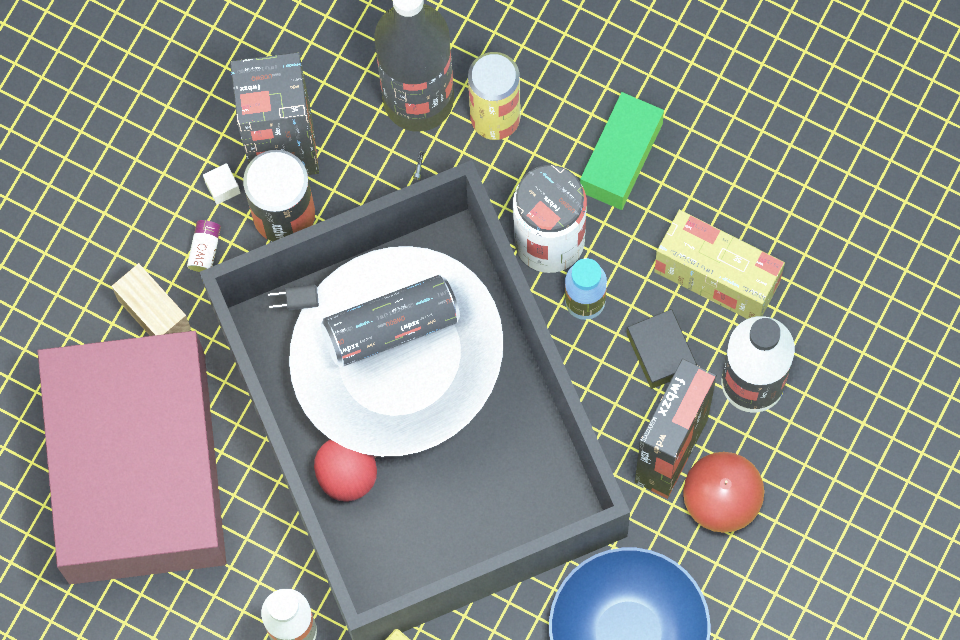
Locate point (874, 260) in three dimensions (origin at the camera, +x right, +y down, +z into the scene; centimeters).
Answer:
(41.3, -6.2, 348.9)

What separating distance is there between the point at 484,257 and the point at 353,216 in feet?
0.58

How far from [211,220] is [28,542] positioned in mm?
390

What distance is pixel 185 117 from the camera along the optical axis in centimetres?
354.4

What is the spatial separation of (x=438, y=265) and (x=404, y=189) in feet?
0.29

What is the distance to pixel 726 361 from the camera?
3.37 metres

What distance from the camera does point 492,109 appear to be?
11.260ft

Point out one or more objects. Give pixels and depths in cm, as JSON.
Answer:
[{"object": "battery", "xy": [203, 245], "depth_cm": 347.9}, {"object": "box", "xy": [674, 428], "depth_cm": 325.1}]

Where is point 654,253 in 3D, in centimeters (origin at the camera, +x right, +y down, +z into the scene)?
(18.3, -7.0, 349.5)

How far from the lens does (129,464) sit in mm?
3348

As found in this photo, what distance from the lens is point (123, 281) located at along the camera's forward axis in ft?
11.29

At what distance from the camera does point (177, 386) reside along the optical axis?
11.051 feet

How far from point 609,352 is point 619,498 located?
0.715 feet

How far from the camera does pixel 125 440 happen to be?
3354 mm

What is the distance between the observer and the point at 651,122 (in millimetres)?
3487
